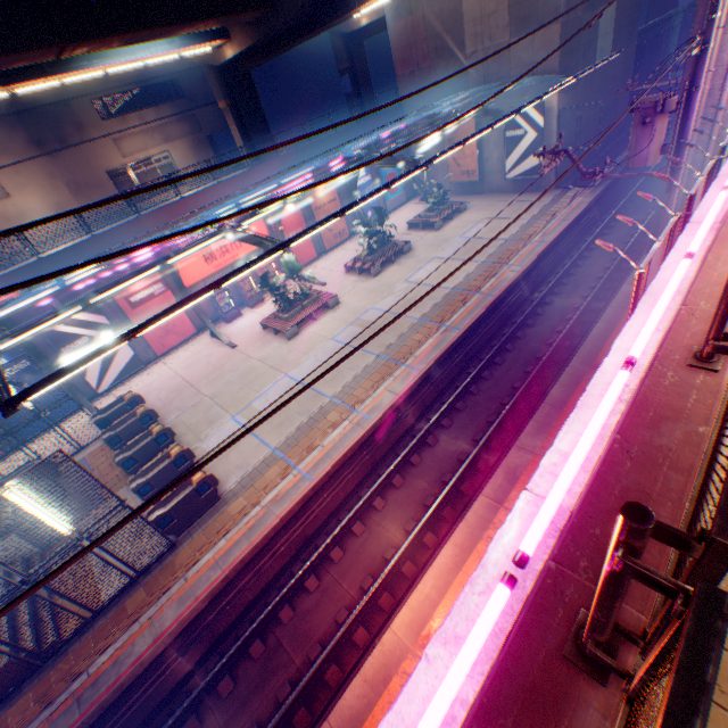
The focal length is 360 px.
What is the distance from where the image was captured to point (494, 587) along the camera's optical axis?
2.85 metres

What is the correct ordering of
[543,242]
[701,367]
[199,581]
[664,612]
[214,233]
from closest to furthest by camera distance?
1. [664,612]
2. [701,367]
3. [199,581]
4. [214,233]
5. [543,242]

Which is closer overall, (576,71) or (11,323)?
(11,323)

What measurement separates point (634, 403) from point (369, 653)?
9.13 m

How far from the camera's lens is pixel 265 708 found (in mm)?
8719

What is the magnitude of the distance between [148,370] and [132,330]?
14842 millimetres

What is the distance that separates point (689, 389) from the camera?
2855 mm

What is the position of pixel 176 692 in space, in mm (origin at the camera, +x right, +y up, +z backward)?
(-4948, -8678, -9625)

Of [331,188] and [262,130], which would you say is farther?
[262,130]

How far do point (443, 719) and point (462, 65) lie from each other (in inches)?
1291

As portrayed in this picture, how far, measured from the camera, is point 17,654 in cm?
905

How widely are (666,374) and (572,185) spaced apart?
28.7 m

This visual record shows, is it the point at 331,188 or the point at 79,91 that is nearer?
the point at 331,188

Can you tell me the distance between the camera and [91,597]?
9977mm

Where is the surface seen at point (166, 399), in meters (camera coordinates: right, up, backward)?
(-9.85, -1.79, -18.17)

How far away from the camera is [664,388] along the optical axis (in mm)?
2924

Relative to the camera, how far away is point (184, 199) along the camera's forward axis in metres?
20.4

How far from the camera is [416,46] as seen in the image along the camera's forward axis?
86.1 ft

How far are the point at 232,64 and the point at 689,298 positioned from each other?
3475 cm

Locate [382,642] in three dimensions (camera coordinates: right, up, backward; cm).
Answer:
(42, -617, -808)

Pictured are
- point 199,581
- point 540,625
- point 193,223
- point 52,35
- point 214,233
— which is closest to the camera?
point 540,625

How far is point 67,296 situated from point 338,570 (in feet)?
59.8

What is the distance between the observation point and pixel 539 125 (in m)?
23.4
